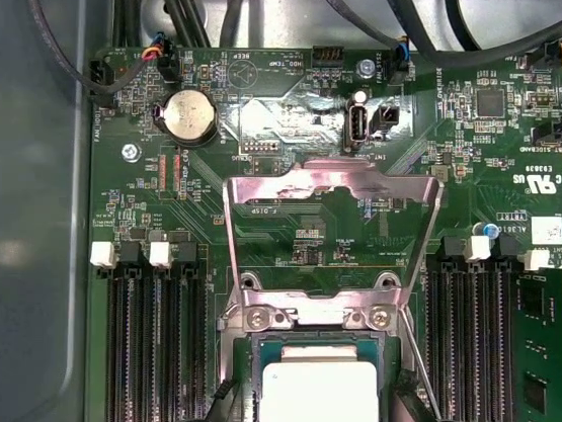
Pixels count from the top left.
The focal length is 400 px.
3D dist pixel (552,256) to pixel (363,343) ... 9 cm.
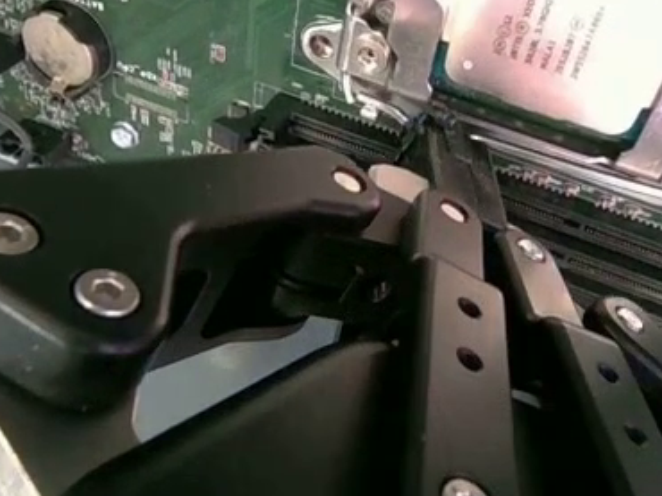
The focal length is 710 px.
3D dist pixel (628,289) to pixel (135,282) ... 12 cm.
